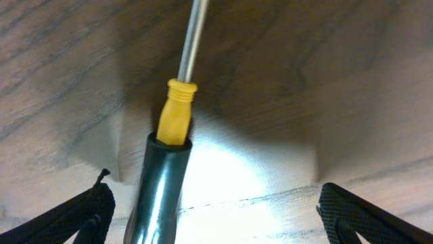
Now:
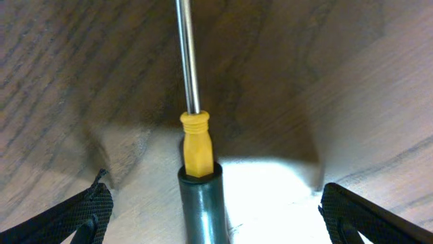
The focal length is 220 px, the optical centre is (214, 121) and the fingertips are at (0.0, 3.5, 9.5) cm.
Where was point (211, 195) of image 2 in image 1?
[175, 165]
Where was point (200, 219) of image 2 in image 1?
[156, 186]
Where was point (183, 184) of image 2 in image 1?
[150, 147]
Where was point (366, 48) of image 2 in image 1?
[353, 75]
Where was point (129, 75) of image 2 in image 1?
[130, 25]
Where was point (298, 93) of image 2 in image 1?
[284, 97]
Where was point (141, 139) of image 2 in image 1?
[121, 93]
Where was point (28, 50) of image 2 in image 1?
out of view
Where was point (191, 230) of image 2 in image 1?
[144, 196]
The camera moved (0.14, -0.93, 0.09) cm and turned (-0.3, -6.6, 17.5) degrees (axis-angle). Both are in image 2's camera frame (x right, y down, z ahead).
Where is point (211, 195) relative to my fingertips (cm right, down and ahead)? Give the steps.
Same point in image 1: (175, 165)
Lens distortion: small
Corrected for the turn = (175, 165) rotated by (0.3, 6.6, -17.5) degrees = (215, 169)
Shift in y = 169 - 195 = -26 px
Pixels from centre = 169 - 121 = 48 px
Depth = (focal length * move down - pixels from centre * move ahead) / shift = (220 * (-0.93) - 48 * 0.09) / (-26) = (-204.6 - 4.32) / (-26) = -208.92 / (-26) = 8.0 cm
Right of the camera = (x - centre x) * depth / focal length = (211 - 214) * 8.0 / 220 = -0.1 cm
Down from the camera = (y - centre y) * depth / focal length = (195 - 121) * 8.0 / 220 = 2.7 cm
Offset = (right, down, depth) - fingertips = (-0.1, 2.7, 8.0) - (0.0, 3.5, 9.5) = (-0.1, -0.8, -1.5) cm
Between the fingers? maybe
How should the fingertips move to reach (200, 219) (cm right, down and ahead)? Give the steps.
Same point in image 1: (156, 186)
Lens distortion: small
Corrected for the turn = (156, 186) rotated by (0.3, 6.6, -17.5) degrees = (204, 194)
Shift in y = 194 - 219 = -25 px
Pixels from centre = 194 - 121 = 73 px
Depth = (focal length * move down - pixels from centre * move ahead) / shift = (220 * (-0.93) - 73 * 0.09) / (-25) = (-204.6 - 6.57) / (-25) = -211.17 / (-25) = 8.4 cm
Right of the camera = (x - centre x) * depth / focal length = (200 - 214) * 8.4 / 220 = -0.5 cm
Down from the camera = (y - centre y) * depth / focal length = (219 - 121) * 8.4 / 220 = 3.7 cm
Offset = (right, down, depth) - fingertips = (-0.5, 3.7, 8.4) - (0.0, 3.5, 9.5) = (-0.5, 0.2, -1.1) cm
Between the fingers? yes
